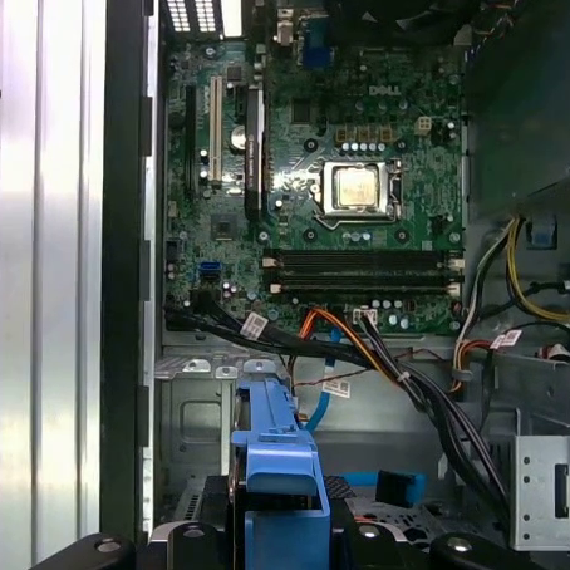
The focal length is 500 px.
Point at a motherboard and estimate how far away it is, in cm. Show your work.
Position in the image: (314, 157)
Endpoints: (167, 168), (460, 178)
Span in the image = √((460 - 167)² + (178 - 168)²) = 293 px
Real span ≈ 24.4 cm
Depth = focal length × real span / span in the image = 500 × 24.4 / 293 = 41.6 cm
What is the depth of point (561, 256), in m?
0.417
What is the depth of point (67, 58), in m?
0.443
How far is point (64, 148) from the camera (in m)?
0.441
